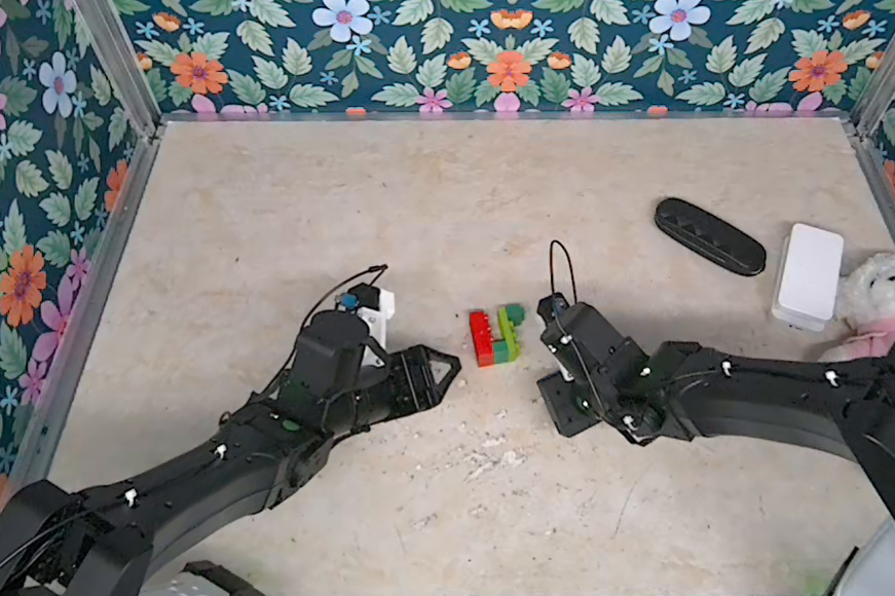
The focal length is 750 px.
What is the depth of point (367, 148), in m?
1.189
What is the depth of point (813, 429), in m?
0.531
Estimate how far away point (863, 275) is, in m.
0.954
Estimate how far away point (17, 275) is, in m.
0.943
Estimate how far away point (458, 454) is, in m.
0.882
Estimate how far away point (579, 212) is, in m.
1.104
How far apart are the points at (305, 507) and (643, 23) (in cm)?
80.2
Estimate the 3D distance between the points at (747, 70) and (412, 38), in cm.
53.3
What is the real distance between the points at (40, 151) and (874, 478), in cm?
99.6
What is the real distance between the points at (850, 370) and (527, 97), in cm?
78.1
